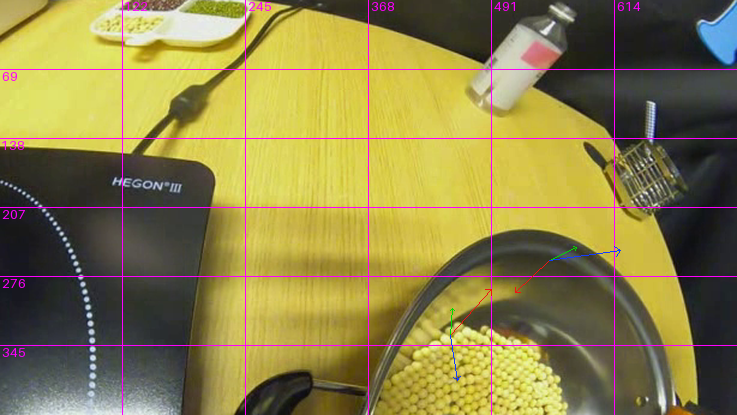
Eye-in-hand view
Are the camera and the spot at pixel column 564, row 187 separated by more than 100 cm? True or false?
False.

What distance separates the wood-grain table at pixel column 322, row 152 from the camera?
28.6 cm.

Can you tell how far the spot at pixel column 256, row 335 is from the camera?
17.8 cm.

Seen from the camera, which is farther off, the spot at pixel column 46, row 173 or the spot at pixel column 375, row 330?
The spot at pixel column 375, row 330.

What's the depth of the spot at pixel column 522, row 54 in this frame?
38.7 cm.

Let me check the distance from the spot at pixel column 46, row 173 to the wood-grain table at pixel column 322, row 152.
19.2 cm.

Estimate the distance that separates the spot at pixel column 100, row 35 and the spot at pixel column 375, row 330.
39.0 cm.

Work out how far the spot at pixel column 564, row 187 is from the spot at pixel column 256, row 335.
40.7 cm.

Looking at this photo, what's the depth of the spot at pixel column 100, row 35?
27.8 cm.

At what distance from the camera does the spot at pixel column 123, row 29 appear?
29.1 cm.

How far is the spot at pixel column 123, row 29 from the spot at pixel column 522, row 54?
41.8 cm.

